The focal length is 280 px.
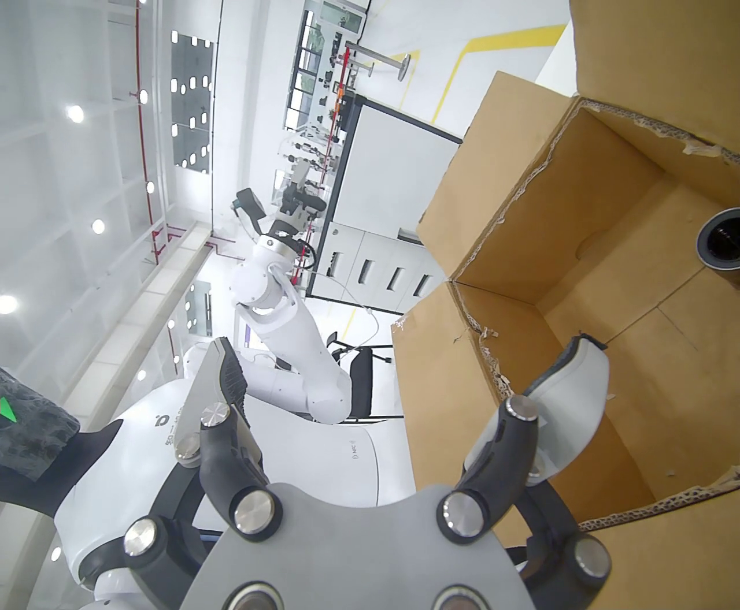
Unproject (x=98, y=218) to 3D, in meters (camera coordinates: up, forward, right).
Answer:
(1.130, 3.659, -3.629)

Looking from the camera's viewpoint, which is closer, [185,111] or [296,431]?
[296,431]

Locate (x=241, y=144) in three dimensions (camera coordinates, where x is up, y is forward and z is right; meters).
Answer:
(2.710, 4.808, -2.169)

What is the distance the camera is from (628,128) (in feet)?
0.732

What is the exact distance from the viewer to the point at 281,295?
0.532 metres

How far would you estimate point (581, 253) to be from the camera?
37.2 centimetres

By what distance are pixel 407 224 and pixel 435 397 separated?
0.820m

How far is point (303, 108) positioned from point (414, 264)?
15.180ft

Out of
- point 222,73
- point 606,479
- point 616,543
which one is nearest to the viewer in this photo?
point 616,543

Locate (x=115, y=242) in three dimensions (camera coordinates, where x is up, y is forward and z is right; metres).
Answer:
(0.874, 4.056, -3.725)

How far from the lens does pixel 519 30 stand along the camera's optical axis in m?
1.591

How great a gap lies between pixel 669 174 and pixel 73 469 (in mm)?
809

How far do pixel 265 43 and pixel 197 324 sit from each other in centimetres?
497.9

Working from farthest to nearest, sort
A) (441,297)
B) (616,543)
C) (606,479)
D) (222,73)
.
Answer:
1. (222,73)
2. (441,297)
3. (606,479)
4. (616,543)

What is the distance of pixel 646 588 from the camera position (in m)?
0.126

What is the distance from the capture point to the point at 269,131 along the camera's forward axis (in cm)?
472.6

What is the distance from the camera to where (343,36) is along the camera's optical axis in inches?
157.66

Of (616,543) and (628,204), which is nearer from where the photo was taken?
(616,543)

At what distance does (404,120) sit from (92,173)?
14.967ft

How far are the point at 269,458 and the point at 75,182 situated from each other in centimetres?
470.9

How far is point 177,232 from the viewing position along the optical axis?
17.729 feet

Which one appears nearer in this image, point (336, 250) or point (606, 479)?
point (606, 479)

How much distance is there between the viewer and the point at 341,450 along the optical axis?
0.458 m
